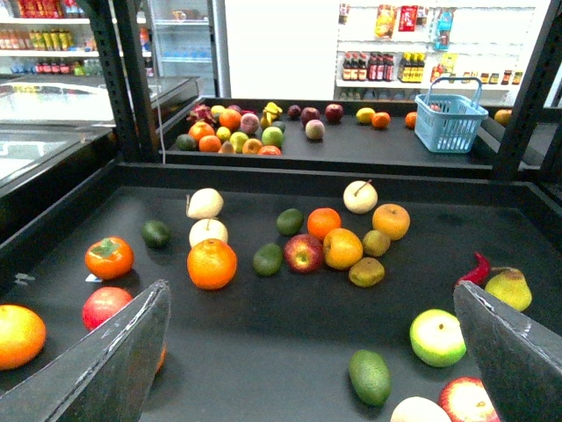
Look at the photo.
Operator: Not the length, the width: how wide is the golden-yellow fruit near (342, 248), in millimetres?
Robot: 82 mm
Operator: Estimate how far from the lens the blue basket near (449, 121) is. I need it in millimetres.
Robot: 1229 mm
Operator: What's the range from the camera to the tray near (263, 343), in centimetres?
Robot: 58.3 cm
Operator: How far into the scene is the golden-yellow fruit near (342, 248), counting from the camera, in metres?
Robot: 0.714 m
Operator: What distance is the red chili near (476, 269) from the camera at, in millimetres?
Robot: 718 mm
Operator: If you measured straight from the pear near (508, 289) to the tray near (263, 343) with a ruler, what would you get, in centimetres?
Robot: 44.1 cm
